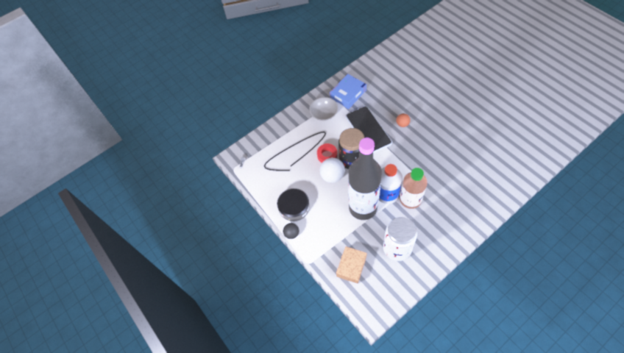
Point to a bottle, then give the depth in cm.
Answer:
[390,184], 111.3 cm

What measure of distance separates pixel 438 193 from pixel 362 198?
253mm

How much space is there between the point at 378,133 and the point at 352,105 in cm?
13.4

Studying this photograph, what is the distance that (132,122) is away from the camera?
2.411 metres

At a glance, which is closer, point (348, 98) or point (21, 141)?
point (348, 98)

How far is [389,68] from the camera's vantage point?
1429 millimetres

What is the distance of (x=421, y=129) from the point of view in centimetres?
130.8

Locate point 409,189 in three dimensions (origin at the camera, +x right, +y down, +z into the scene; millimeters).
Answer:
(238, 31, 1102)

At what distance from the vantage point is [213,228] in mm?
2070

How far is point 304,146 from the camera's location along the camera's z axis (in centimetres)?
130.3

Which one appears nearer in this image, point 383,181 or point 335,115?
point 383,181

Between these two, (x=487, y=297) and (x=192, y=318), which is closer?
(x=192, y=318)

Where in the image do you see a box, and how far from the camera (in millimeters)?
[351, 265], 1091 millimeters

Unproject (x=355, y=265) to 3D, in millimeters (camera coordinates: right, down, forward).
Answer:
(104, 214, 1090)

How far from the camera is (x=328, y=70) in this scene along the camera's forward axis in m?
2.491

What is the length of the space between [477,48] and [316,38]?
4.386ft

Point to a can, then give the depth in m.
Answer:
(293, 204), 1.174 m

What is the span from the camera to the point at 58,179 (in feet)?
7.401

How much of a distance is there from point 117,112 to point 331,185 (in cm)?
169.1

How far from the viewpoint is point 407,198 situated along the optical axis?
114.4 cm
